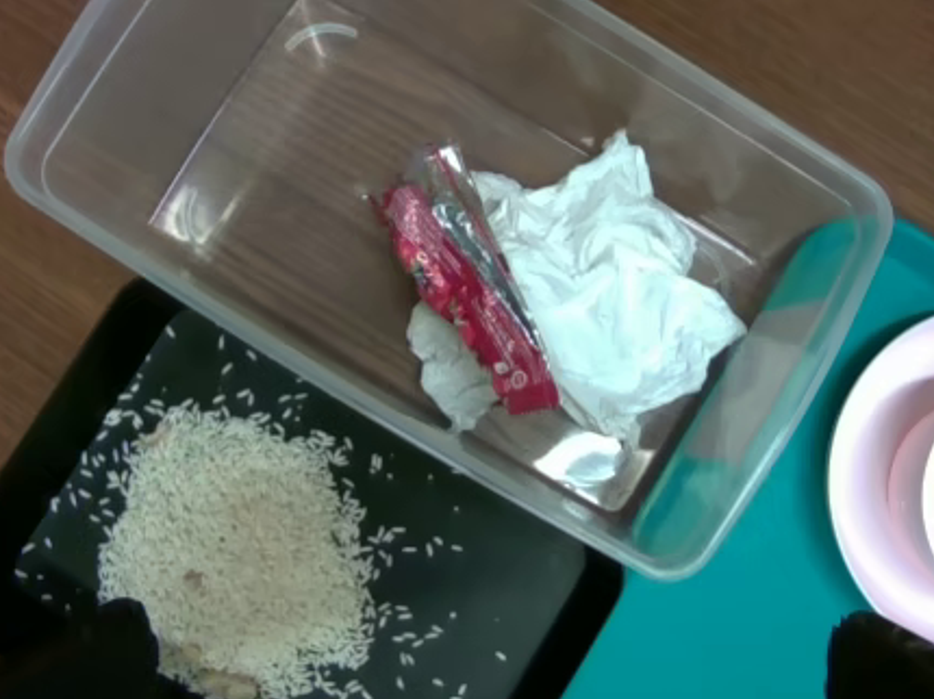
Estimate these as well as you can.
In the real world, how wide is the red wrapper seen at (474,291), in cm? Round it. 4 centimetres.
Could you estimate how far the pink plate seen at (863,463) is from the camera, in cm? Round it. 37 centimetres.
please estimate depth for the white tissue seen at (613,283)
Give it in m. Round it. 0.34 metres.
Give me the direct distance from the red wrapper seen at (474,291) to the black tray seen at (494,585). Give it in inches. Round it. 6 inches.
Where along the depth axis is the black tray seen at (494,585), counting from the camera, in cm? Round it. 36 centimetres.
